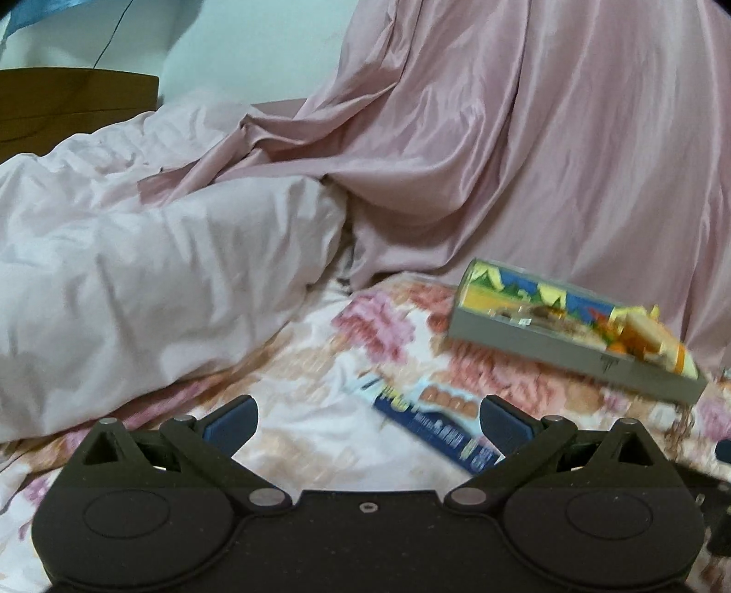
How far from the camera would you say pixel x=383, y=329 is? 416 millimeters
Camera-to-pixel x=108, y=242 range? 203 millimeters
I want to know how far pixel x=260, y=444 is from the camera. 240 millimeters
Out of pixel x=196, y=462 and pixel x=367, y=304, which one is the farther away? Pixel x=367, y=304
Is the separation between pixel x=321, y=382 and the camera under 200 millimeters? No
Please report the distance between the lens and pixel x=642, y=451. 60 millimeters
